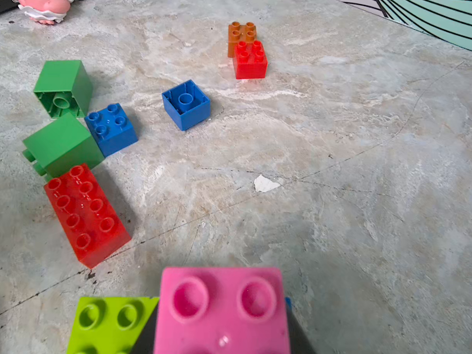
does the gripper's pointing line pass within 0.9 in of the lime brick @ (100,340)
True or false?
false

What's the straight-line gap from fingertip to the pink brick @ (222,327)? (in inches)
1.3 in

